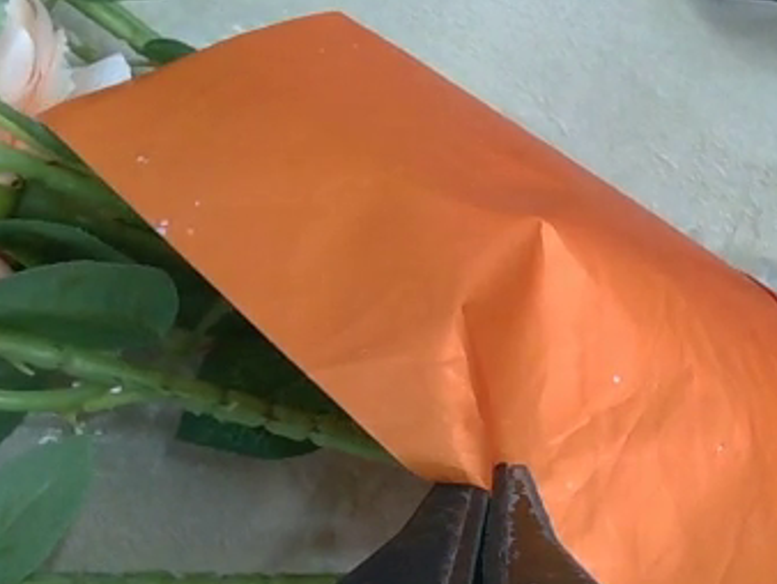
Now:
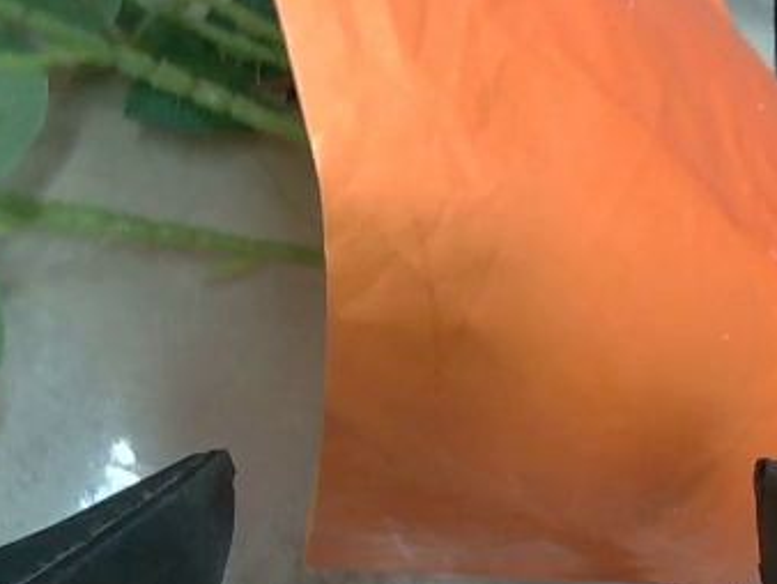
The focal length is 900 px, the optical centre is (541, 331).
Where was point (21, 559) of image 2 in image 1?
on the gripper
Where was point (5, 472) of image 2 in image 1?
out of view
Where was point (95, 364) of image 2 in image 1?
out of view
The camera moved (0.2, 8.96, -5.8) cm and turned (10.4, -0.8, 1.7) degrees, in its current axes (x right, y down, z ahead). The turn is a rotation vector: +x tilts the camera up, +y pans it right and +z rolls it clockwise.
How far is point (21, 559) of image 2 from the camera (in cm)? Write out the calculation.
Match in image 1: it moves with the camera, so can't triangulate
Estimated depth ≈ 9.8 cm
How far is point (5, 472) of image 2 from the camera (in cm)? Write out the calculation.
Match in image 1: out of view, so can't triangulate
Estimated depth ≈ 20.2 cm
